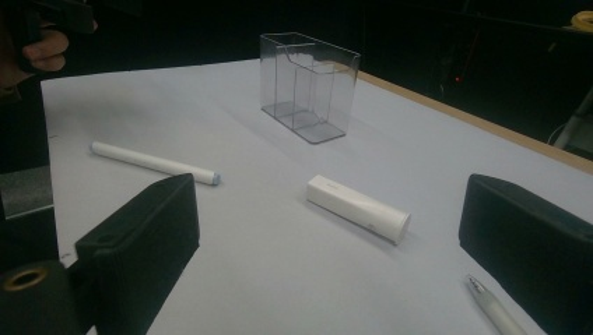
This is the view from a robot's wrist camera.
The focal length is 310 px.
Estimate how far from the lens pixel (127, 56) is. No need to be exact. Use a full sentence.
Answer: Looking through the camera, pixel (127, 56) is about 93 cm away.
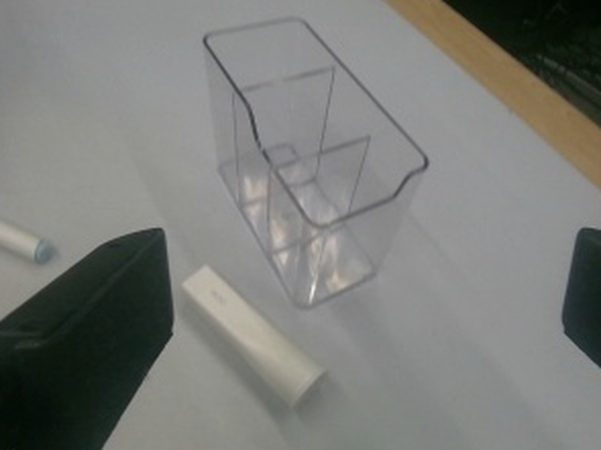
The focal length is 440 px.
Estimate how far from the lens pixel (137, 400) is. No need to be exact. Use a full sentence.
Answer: Looking through the camera, pixel (137, 400) is about 22 cm away.
